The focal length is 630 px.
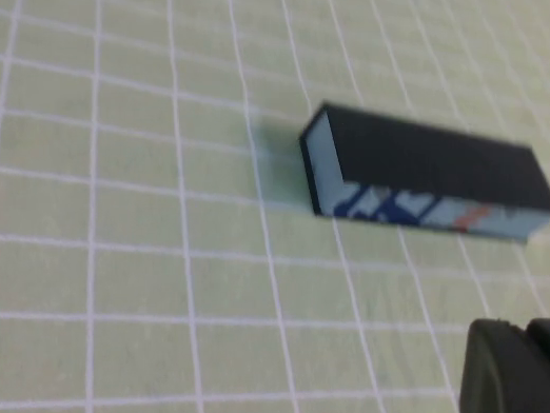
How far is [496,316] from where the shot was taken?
384 mm

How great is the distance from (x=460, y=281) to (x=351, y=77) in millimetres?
185

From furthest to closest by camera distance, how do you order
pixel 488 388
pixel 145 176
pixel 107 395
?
pixel 145 176, pixel 107 395, pixel 488 388

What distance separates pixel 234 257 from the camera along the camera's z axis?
0.34 meters

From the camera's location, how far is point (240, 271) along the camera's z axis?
0.33 metres

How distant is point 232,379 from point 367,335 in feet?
0.27

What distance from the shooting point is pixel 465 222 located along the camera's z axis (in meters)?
0.41

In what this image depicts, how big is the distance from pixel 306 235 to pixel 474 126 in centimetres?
22.9

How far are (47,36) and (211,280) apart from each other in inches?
7.28

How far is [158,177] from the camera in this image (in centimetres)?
35.5

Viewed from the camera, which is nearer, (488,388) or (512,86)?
(488,388)

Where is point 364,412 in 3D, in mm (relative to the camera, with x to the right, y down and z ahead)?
(43, 99, 303)

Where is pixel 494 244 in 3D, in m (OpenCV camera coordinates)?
(0.148, 0.026, 0.430)

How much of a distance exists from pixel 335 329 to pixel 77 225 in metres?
0.14

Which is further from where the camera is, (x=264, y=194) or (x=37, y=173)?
(x=264, y=194)

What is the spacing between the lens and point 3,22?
0.38m

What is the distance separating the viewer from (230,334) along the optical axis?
11.82 inches

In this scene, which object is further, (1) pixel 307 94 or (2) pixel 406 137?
(1) pixel 307 94

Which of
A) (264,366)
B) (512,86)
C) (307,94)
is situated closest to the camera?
(264,366)

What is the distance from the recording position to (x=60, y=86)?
1.202 feet

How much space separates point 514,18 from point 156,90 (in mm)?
466

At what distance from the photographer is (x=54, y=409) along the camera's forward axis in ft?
0.82

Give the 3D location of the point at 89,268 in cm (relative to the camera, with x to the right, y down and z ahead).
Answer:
(-8.9, 3.0, 30.4)
